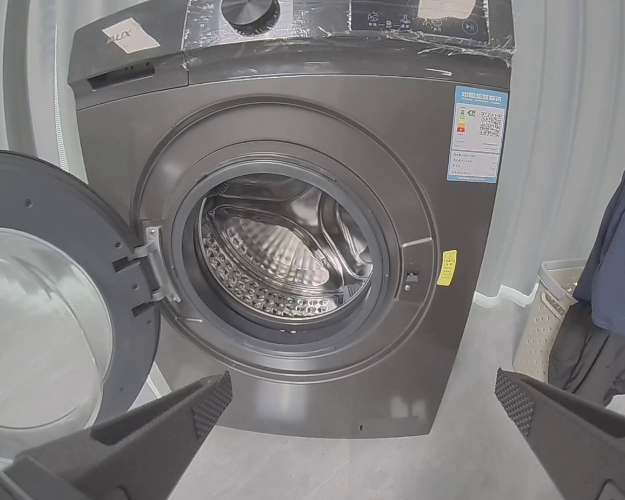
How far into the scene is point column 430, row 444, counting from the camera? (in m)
I'd say 0.547m.
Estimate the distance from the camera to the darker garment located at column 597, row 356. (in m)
0.361m from the camera.
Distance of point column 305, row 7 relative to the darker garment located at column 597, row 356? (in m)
About 0.753m apart.
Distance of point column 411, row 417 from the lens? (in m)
Somewhere near 0.518m.
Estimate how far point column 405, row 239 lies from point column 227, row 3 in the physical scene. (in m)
Approximately 0.351m.
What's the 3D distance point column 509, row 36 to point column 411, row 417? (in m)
Somewhere around 0.668m.
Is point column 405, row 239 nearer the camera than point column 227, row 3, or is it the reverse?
Point column 227, row 3 is closer to the camera.
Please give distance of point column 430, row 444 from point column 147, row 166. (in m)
Approximately 0.783m.
